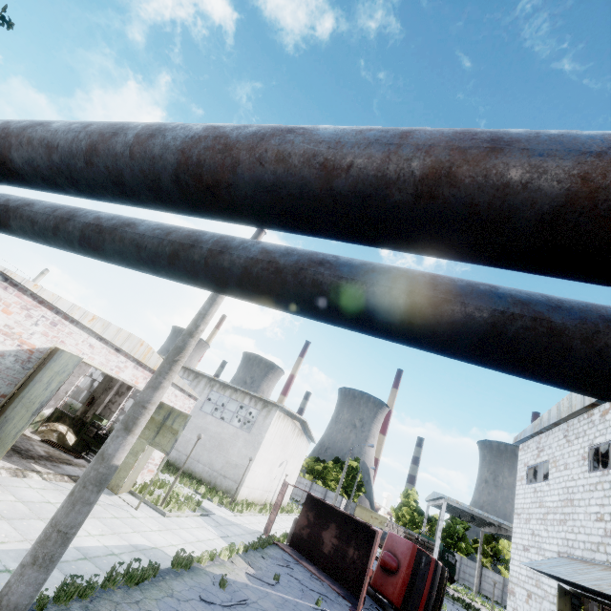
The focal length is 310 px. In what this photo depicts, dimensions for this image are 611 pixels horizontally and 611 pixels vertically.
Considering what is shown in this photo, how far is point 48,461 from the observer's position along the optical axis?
41.4 ft

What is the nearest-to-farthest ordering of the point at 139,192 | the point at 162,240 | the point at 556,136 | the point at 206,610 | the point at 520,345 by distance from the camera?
the point at 556,136 → the point at 520,345 → the point at 139,192 → the point at 162,240 → the point at 206,610

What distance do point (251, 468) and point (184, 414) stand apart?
45.3 feet

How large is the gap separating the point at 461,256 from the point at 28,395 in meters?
12.1

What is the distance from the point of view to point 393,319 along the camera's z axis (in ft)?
7.04

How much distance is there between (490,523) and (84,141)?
50816 millimetres

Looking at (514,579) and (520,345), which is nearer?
(520,345)

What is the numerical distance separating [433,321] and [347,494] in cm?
5993

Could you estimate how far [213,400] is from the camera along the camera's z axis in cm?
4600

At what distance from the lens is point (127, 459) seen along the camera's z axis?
43.7ft

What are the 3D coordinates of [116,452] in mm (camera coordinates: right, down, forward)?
(-3351, 2605, 5430)

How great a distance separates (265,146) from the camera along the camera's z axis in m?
1.56

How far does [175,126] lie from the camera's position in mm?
1877

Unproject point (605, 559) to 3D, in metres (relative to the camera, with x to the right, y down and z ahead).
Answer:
(10.12, 8.58, 10.30)

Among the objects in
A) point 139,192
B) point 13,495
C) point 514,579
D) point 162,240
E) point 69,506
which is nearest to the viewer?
point 139,192

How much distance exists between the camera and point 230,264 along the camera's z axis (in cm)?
265

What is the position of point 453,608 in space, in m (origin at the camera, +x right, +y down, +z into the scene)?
(12.27, 25.05, 25.25)

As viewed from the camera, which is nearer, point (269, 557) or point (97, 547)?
point (97, 547)

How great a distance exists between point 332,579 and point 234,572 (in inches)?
296

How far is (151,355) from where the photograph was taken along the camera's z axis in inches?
550

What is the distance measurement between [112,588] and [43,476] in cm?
650

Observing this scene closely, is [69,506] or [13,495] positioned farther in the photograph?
[13,495]

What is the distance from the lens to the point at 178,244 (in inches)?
114
